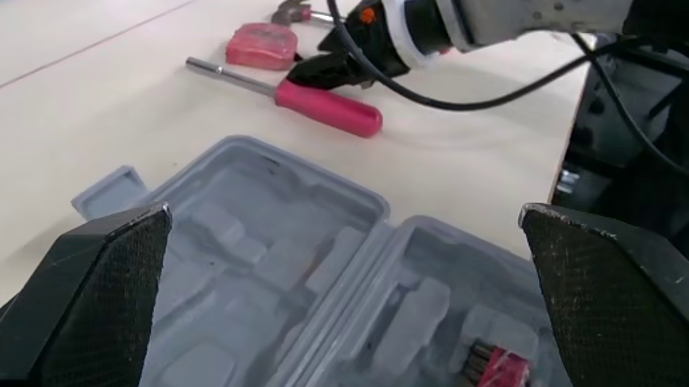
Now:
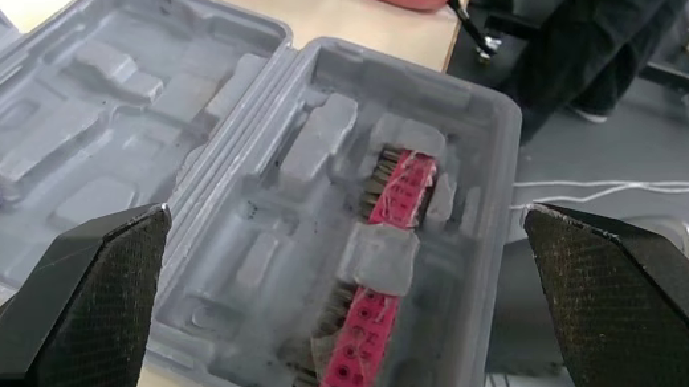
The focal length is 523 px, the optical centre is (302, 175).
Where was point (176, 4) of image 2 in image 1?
[283, 168]
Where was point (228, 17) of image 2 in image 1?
[331, 187]
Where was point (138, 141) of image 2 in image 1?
[239, 305]
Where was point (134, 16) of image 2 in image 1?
[244, 175]
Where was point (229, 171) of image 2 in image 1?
[327, 358]
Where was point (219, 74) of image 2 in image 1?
[318, 243]
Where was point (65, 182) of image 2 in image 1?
[171, 345]
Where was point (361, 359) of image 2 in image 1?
out of view
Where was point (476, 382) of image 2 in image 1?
out of view
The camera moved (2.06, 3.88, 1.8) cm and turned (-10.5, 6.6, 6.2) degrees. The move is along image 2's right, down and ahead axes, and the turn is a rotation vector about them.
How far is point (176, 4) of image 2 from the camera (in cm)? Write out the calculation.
In image 1: (283, 168)
Lens distortion: small
With the camera's turn undone = (283, 168) rotated by (10.5, -6.6, -6.2) degrees = (215, 76)
Parallax in y = 76 - 4 = 72 px
Pixels from centre = 76 - 175 = -99 px
Depth = (focal length * move down - pixels from centre * move ahead) / parallax = (523 * 3.88 - (-99) * 1.8) / 72 = (2029.24 - (-178.2)) / 72 = 2207.44 / 72 = 30.7 cm
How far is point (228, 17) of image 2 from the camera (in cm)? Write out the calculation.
In image 1: (331, 187)
Lens distortion: small
With the camera's turn undone = (331, 187) rotated by (10.5, -6.6, -6.2) degrees = (267, 91)
Parallax in y = 91 - 17 = 74 px
Pixels from centre = 91 - 175 = -84 px
Depth = (focal length * move down - pixels from centre * move ahead) / parallax = (523 * 3.88 - (-84) * 1.8) / 74 = (2029.24 - (-151.2)) / 74 = 2180.44 / 74 = 29.5 cm
